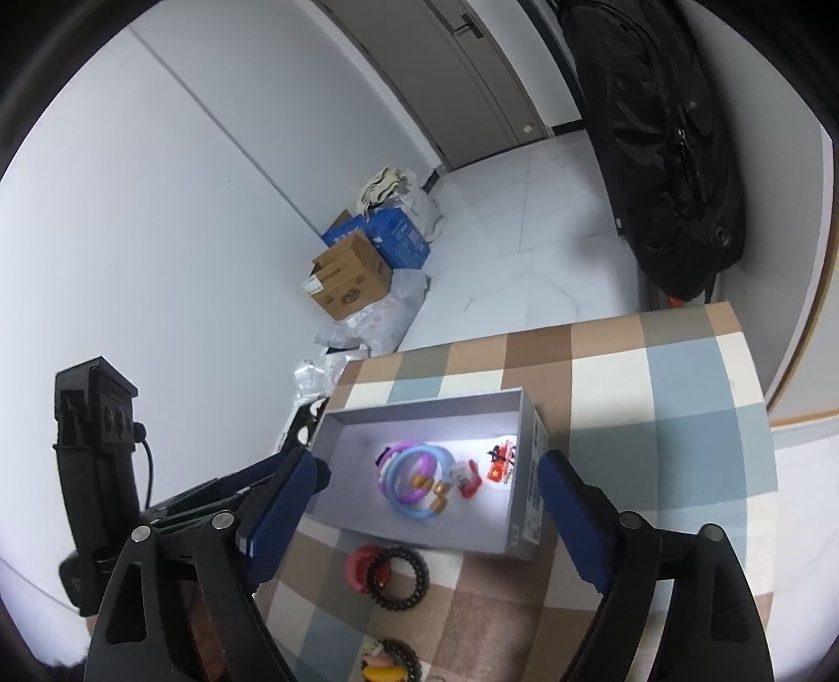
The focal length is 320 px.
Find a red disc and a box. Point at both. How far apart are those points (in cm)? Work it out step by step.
Red disc: at (356, 564), depth ≈ 22.8 cm
Box: at (351, 275), depth ≈ 110.5 cm
Gap in the image plane ≈ 53.1 cm
Depth gap = 110.5 - 22.8 = 87.7 cm
Total distance = √(gap in the image plane² + depth gap²) = √(53.1² + 87.7²) = 102.5 cm
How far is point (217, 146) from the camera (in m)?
0.85
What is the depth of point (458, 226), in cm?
152.4
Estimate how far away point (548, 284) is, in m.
0.95
